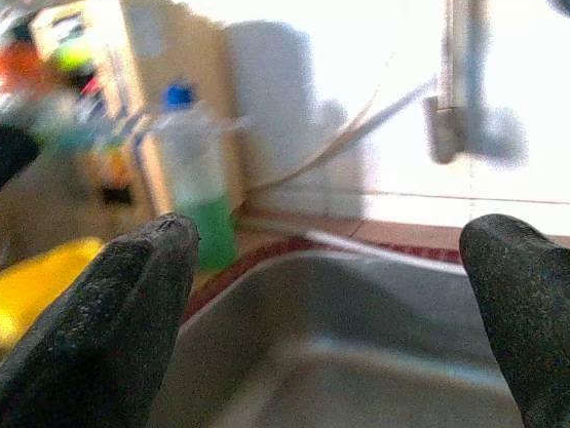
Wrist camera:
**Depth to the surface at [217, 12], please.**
548 mm

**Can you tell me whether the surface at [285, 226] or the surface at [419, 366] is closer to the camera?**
the surface at [419, 366]

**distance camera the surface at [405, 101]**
465 mm

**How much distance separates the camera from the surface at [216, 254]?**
452 mm

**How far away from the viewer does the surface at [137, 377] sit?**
68 mm

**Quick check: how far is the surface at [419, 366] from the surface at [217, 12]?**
512 mm

